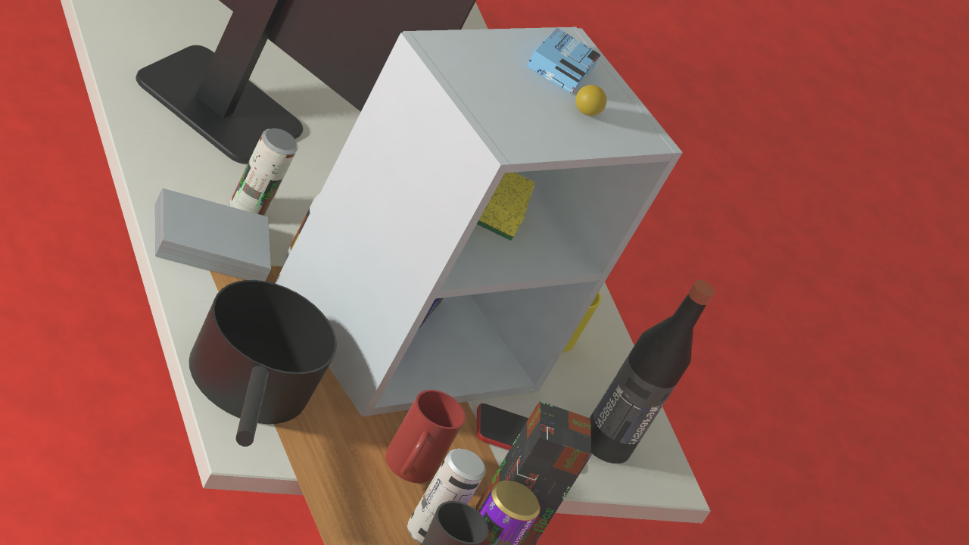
**Question:** Determine whether the box located at x=546, y=460 is positioned at a distance of less than 30 feet from the camera. Reply YES or NO.
**Answer:** YES

**Question:** Between the spot at x=10, y=78 and the ball located at x=591, y=100, which is at greater depth?
**Answer:** The spot at x=10, y=78

**Question:** Tell me the distance from the viewpoint to the can located at x=447, y=488.
**Answer:** 10.6 feet

**Question:** How far is the spot at x=927, y=29 from where the picture was taken?
**Answer:** 21.2 feet

**Question:** Say which is nearer to the lens: the spot at x=188, y=541 or the spot at x=397, y=350.
**Answer:** The spot at x=397, y=350

